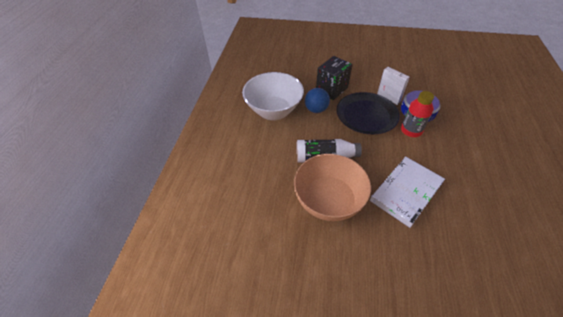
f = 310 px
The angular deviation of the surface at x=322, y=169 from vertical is 28 degrees.
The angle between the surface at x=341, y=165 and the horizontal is 71 degrees.
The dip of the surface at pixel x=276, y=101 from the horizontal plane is 1 degree.
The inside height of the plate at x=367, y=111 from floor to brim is 1.1 cm.
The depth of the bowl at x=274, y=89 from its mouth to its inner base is 5.3 cm.
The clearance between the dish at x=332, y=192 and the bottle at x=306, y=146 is 1.4 cm.
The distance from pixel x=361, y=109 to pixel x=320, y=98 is 11.9 cm.
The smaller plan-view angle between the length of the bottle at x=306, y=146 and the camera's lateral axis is 1 degree.
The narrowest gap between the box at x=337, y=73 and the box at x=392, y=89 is 7.8 cm.
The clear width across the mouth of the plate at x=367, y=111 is 14.7 cm.
